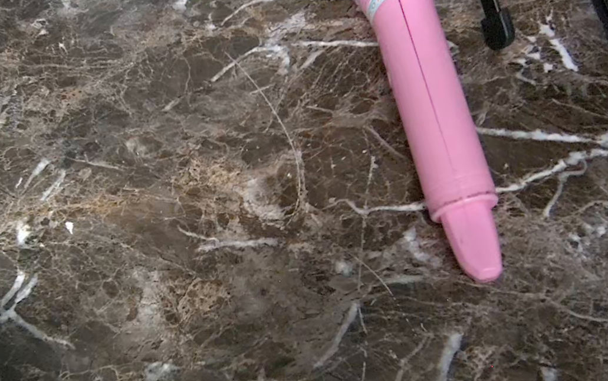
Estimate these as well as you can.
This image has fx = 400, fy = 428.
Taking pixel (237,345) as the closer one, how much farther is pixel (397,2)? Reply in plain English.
Roughly 73 mm.
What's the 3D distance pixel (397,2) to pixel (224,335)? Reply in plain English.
approx 215 mm
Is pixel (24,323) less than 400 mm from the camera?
yep
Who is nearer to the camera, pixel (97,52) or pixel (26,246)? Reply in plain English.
Pixel (26,246) is closer to the camera.
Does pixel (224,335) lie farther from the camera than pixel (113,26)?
nope
